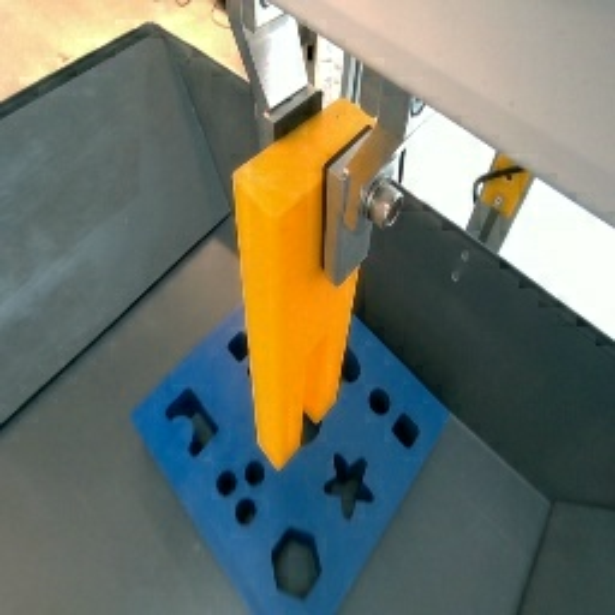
Input: How far is the spot at <407, 551> from me, looking through this camera in cm?
Output: 36.9
Input: closer one? the spot at <433, 500> / the spot at <106, 231>
Output: spot at <433, 500>
Input: Of the spot at <375, 551> and the spot at <193, 121>, which lies nearer to the camera?
Output: spot at <375, 551>
Input: Camera-to-spot at <275, 150> range in cm?
Output: 13.2
Input: What depth does the camera see the spot at <604, 248> at in cm?
Output: 49.7
Input: What is the true 3D distance from the spot at <407, 551> to the spot at <275, 150> in cm?
Output: 34.5
